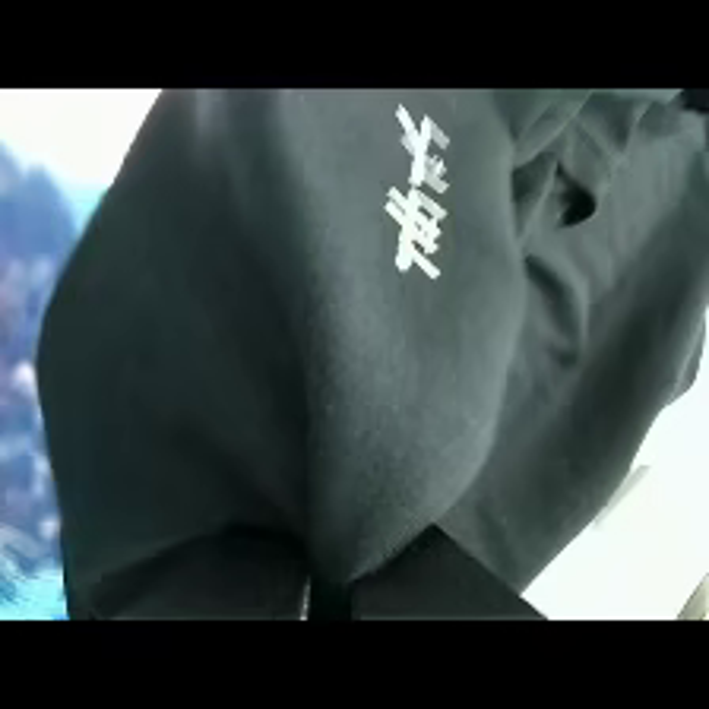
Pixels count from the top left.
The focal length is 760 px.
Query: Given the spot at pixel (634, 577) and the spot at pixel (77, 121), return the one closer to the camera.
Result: the spot at pixel (77, 121)
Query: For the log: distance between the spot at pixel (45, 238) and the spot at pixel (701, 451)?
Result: around 56.4 centimetres
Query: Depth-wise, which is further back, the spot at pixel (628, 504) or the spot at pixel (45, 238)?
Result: the spot at pixel (628, 504)
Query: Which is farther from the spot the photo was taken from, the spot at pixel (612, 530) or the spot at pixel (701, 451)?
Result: the spot at pixel (701, 451)
